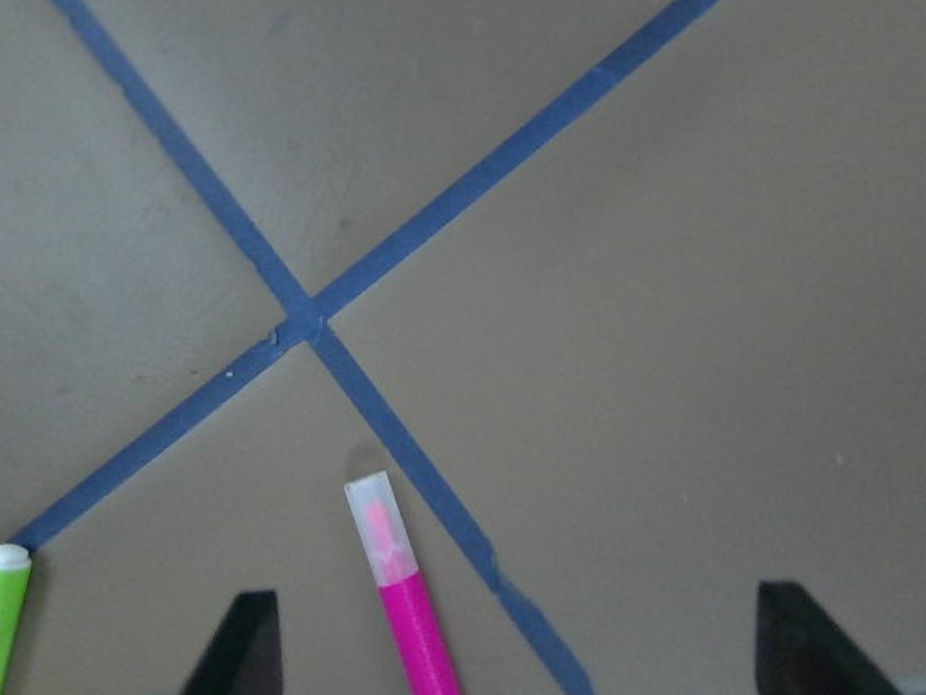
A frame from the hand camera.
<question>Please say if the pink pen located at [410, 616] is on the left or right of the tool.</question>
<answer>Left.</answer>
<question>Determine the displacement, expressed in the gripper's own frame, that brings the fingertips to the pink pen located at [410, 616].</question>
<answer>1.1 inches left, 2.0 inches down, 3.8 inches forward.</answer>
